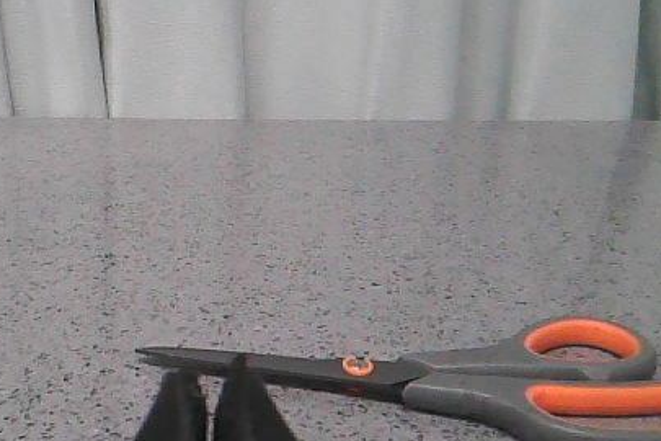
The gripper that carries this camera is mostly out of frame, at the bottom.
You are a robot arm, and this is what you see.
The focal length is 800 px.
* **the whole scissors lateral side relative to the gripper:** right
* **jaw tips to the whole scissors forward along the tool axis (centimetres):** 13.4
